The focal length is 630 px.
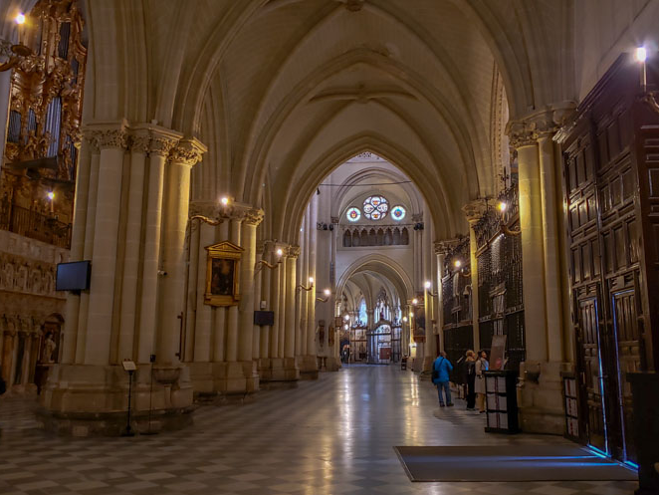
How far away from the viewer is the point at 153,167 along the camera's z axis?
11443 mm

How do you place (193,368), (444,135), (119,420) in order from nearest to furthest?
(119,420)
(193,368)
(444,135)

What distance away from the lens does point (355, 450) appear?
8560 mm

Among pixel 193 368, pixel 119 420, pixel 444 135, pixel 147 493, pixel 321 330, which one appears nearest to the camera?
pixel 147 493

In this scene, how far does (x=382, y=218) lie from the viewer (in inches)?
1861

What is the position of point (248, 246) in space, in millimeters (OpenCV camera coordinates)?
(-2441, -36, 19029)

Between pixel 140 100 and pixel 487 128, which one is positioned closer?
pixel 140 100

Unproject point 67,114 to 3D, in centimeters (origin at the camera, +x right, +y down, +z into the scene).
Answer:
(-925, -471, 2224)

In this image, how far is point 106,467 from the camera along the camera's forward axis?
733 centimetres

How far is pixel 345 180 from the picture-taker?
43418 mm

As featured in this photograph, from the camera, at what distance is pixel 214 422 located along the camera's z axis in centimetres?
1208

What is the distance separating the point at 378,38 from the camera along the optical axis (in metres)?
19.4

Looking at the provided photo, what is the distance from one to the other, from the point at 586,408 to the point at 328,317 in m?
32.5

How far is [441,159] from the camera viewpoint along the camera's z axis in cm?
2430

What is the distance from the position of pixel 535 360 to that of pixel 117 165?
316 inches

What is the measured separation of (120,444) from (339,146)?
19596 mm

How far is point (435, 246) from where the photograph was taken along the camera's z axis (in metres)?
25.5

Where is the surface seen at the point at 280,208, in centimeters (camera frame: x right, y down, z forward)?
(-205, -163, 2630)

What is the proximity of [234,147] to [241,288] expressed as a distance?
4.13 m

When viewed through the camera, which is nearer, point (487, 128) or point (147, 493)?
point (147, 493)

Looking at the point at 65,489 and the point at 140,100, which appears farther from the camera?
the point at 140,100

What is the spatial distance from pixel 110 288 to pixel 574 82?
8884 millimetres

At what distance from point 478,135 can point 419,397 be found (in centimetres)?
778
